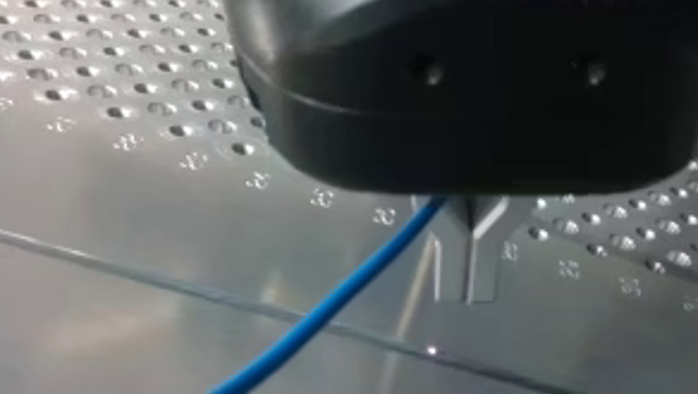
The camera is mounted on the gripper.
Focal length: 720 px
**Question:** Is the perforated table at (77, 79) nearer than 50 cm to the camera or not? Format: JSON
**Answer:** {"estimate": true}

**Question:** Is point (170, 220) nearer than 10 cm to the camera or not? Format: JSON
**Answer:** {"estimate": false}

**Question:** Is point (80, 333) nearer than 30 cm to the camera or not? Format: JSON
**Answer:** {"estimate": true}

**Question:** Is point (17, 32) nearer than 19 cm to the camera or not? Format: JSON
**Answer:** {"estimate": false}

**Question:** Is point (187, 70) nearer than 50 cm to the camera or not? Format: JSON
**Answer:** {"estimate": true}

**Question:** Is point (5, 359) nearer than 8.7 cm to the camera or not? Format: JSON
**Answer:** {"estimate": false}

